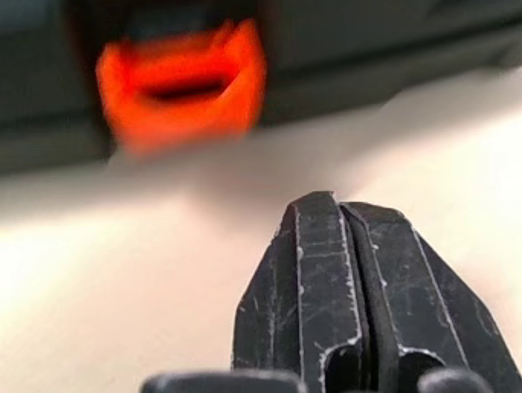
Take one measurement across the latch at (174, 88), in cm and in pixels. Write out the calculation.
True span: about 3.2 cm
Edges: (100, 103), (264, 71)
Apparent span = sqrt((264 - 100)^2 + (103 - 71)^2) = 167 px
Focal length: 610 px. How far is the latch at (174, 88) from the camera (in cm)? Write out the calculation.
Distance from the camera = focal length * true span / apparent span = 610 * 3.2 / 167 = 11.7 cm
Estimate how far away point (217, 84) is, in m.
0.12
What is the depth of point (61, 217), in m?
0.14
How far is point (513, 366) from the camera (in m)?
0.06
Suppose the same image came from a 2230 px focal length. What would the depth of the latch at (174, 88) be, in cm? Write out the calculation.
Distance from the camera = focal length * true span / apparent span = 2230 * 3.2 / 167 = 42.7 cm
